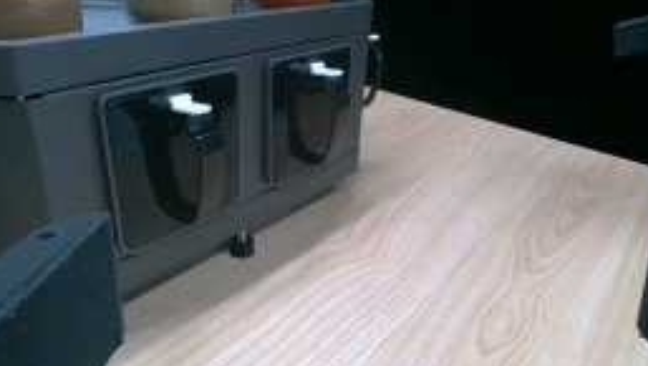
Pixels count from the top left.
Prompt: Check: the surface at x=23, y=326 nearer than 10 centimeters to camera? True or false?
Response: true

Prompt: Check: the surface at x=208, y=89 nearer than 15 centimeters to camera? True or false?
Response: false

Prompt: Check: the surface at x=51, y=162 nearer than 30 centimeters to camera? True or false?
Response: true

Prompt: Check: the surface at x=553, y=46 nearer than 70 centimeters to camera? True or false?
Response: false

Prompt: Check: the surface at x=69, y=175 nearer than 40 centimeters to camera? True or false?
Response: true

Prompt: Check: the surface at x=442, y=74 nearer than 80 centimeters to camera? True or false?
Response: false

